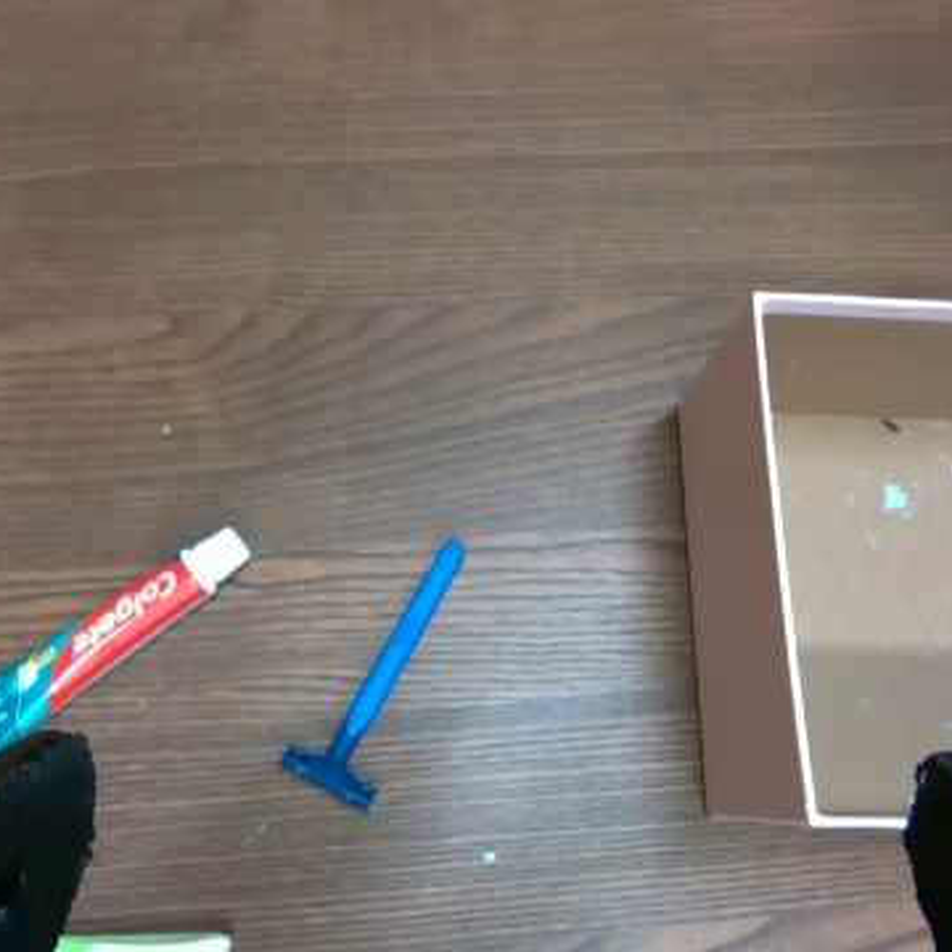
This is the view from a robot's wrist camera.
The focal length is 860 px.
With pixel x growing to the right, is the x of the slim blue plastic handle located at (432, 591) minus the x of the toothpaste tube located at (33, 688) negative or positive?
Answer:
positive
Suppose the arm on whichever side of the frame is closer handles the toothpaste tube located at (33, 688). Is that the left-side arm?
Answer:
yes
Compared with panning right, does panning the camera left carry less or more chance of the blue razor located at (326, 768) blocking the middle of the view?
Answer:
more
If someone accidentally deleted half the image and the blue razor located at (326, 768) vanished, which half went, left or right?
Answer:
left
